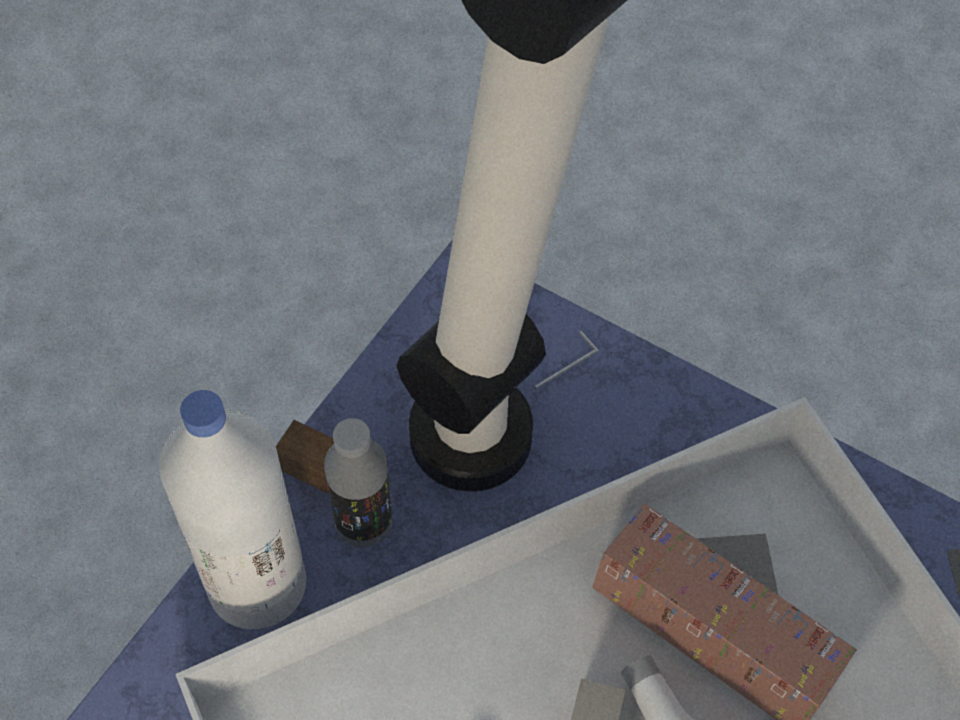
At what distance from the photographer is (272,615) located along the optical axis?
1.214 m

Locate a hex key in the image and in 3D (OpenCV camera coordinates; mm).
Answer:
(572, 364), at (90, 4, 1372)

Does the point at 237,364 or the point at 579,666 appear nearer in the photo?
the point at 579,666

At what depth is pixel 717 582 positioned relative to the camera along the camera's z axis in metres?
1.175

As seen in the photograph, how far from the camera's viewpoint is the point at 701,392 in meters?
1.361

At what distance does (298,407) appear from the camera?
213.5 cm

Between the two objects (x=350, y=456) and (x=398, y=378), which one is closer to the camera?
(x=350, y=456)

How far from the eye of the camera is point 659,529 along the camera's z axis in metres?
1.199

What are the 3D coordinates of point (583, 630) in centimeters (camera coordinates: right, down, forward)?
(9.1, 23.7, 122.8)

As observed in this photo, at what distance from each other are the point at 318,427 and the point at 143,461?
0.828 m

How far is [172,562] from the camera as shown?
1.998 metres

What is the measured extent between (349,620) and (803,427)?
0.448 m

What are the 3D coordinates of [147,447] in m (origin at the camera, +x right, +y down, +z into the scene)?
(-0.497, 0.131, 2.096)

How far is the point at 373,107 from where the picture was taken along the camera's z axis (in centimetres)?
245.7

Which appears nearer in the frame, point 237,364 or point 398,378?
point 398,378

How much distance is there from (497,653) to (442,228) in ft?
3.940

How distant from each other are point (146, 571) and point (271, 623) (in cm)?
82.1

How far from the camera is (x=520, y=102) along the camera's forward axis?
0.840m
